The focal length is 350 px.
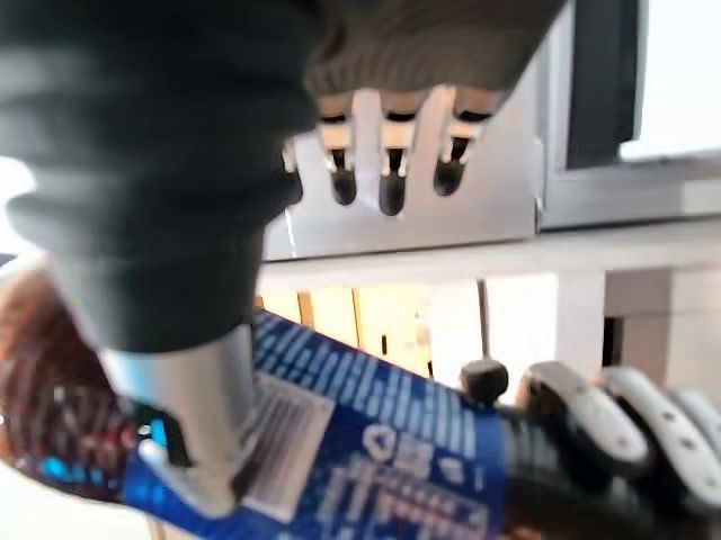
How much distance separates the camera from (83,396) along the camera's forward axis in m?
0.11

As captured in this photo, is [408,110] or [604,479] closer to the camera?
[604,479]

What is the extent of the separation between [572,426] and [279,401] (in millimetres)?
104

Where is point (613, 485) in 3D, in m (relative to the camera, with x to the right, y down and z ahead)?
(0.087, 0.064, 0.114)

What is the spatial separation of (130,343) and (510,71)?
0.336 ft

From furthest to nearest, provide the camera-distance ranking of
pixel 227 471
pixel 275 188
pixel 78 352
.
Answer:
pixel 78 352, pixel 227 471, pixel 275 188

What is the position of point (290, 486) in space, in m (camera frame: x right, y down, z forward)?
(-0.017, 0.063, 0.113)

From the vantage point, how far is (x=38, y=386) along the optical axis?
0.11 m

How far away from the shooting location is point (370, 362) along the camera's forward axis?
0.15 m

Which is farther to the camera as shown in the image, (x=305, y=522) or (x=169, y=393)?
(x=305, y=522)

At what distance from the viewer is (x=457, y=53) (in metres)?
0.08

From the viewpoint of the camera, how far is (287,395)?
13.0cm

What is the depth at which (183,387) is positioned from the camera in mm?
73

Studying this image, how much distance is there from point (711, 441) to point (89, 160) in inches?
7.41

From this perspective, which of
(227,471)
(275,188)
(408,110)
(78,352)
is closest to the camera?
(275,188)

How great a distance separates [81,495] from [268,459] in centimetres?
6.0

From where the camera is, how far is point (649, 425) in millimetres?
123

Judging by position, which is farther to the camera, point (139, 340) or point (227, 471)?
point (227, 471)

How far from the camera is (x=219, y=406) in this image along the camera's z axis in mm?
80

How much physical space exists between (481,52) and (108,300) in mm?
90

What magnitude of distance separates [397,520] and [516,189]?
382 mm

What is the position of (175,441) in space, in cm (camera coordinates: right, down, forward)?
(-3.8, 3.5, 8.1)

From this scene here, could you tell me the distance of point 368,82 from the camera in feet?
0.29
